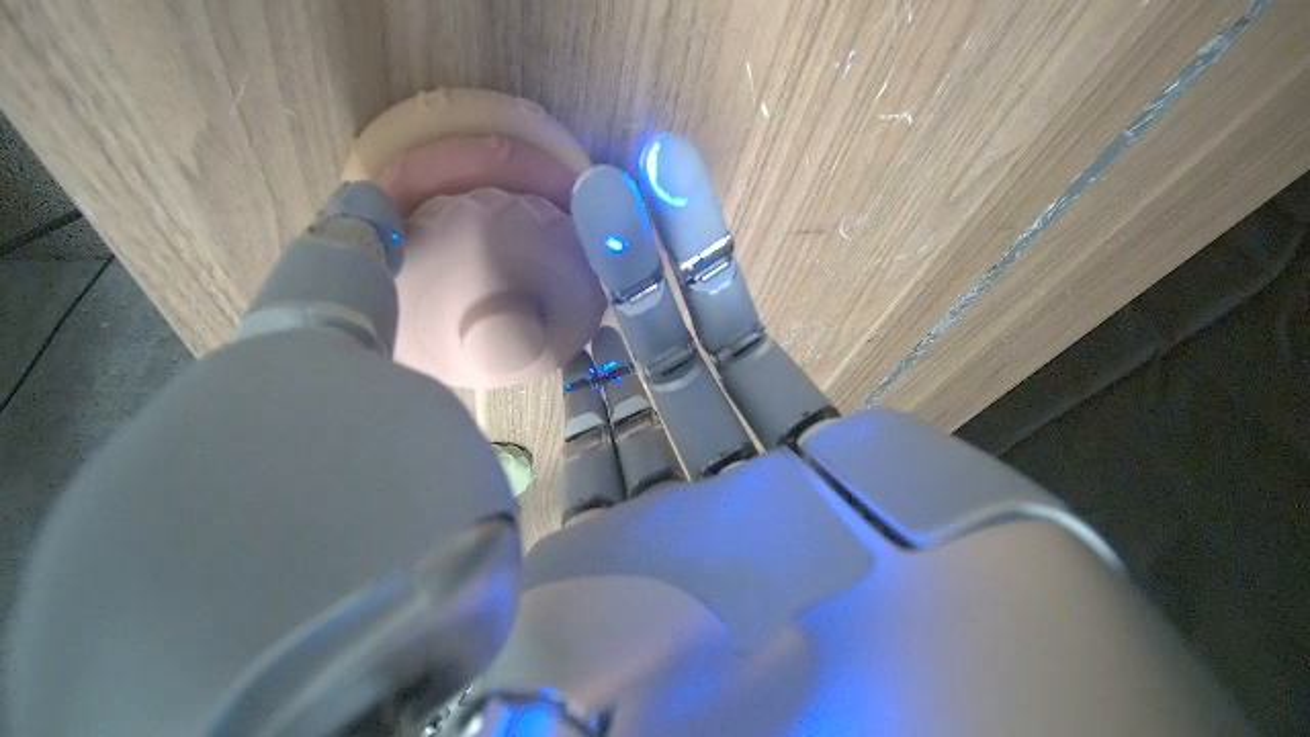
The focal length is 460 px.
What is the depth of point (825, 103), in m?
0.184
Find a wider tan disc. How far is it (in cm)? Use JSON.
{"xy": [443, 123], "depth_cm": 12.9}
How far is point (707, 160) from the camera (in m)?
0.187
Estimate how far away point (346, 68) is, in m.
0.130
